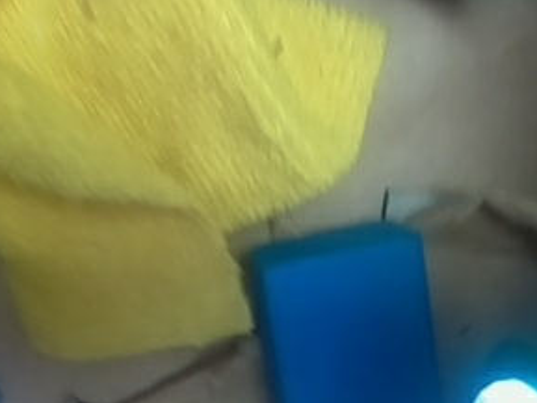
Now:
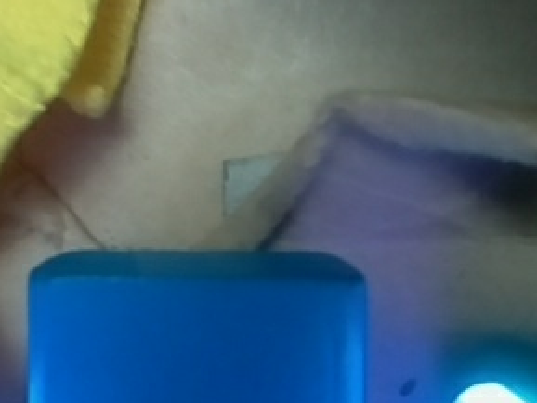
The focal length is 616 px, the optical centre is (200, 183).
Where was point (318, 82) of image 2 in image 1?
[451, 158]
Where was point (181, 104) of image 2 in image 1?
[367, 156]
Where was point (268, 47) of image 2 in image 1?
[427, 130]
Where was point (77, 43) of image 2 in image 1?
[359, 133]
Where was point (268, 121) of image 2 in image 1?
[417, 176]
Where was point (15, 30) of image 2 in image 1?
[320, 114]
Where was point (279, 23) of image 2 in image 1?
[436, 117]
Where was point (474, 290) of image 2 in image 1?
[512, 294]
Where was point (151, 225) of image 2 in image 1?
[333, 228]
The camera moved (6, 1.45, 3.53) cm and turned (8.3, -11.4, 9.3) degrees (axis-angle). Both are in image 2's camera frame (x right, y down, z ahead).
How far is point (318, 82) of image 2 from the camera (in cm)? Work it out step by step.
In image 1: (451, 158)
Lens distortion: small
With the camera's turn undone = (451, 158) rotated by (-8.3, 11.4, -9.3) degrees = (607, 194)
Shift in x = 607 - 318 = 289 px
Pixels from centre = 607 - 200 = 407 px
Depth = (focal length * move right - pixels from centre * move ahead) / shift = (616 * 6 - 407 * 3.53) / 289 = (3696 - 1436.71) / 289 = 2259.29 / 289 = 7.8 cm
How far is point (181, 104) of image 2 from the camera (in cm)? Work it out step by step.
In image 1: (367, 156)
Lens distortion: small
With the camera's turn undone = (367, 156) rotated by (-8.3, 11.4, -9.3) degrees = (508, 207)
Shift in x = 508 - 181 = 327 px
Pixels from centre = 508 - 200 = 308 px
Depth = (focal length * move right - pixels from centre * move ahead) / shift = (616 * 6 - 308 * 3.53) / 327 = (3696 - 1087.24) / 327 = 2608.76 / 327 = 8.0 cm
